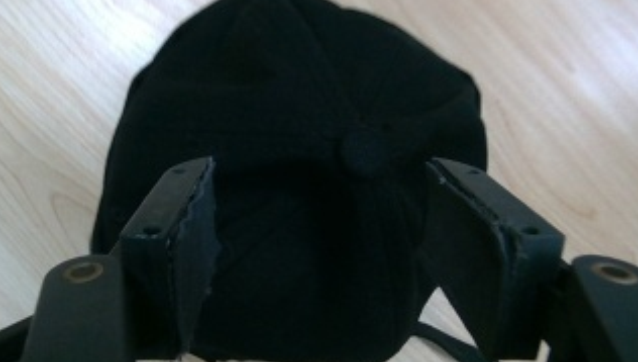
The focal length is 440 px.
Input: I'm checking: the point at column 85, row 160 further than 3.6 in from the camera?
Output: Yes
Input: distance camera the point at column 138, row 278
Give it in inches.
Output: Maybe 2.7 in.
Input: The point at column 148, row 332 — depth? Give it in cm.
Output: The point at column 148, row 332 sits about 7.1 cm away.
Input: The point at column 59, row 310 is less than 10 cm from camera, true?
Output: Yes
